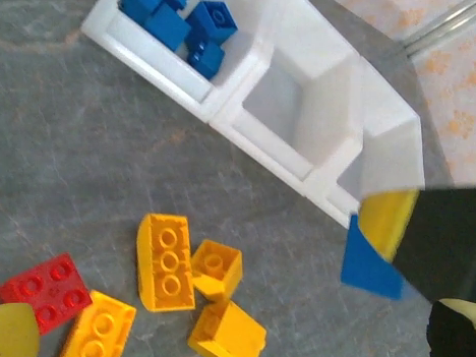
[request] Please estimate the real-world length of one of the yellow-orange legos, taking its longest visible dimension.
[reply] Approximately 64 millimetres.
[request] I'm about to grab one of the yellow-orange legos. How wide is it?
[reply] Approximately 36 millimetres.
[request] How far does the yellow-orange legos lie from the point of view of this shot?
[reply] Approximately 276 millimetres.
